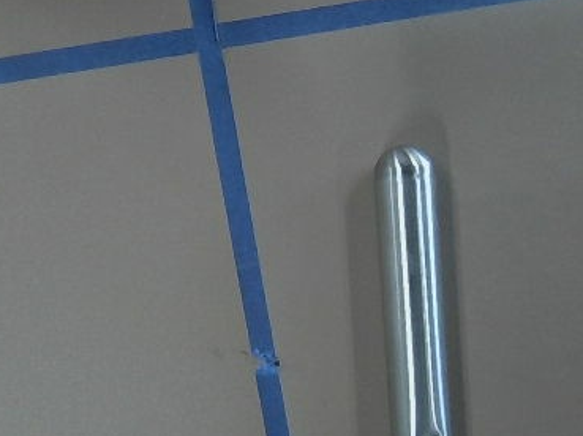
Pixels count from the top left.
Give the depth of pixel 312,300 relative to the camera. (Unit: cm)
31.0

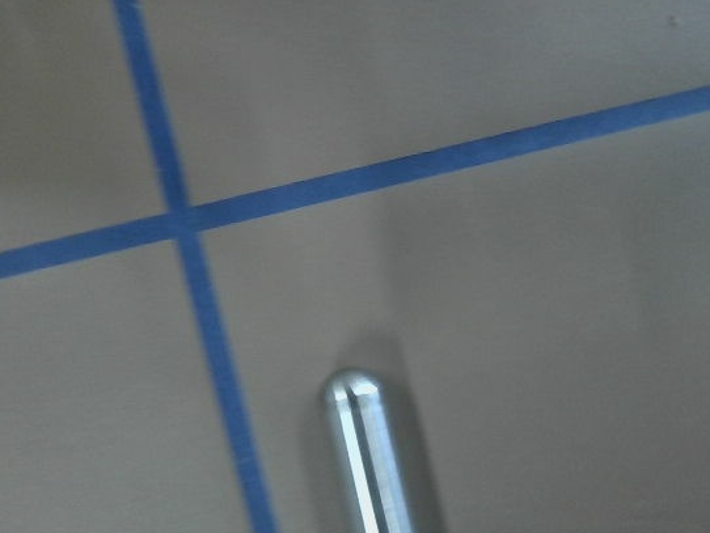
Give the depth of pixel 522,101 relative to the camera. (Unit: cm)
23.4

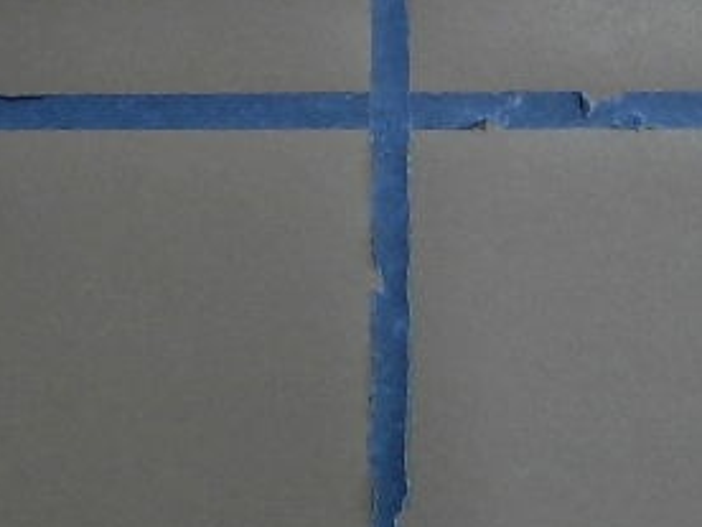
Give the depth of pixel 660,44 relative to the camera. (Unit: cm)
30.9

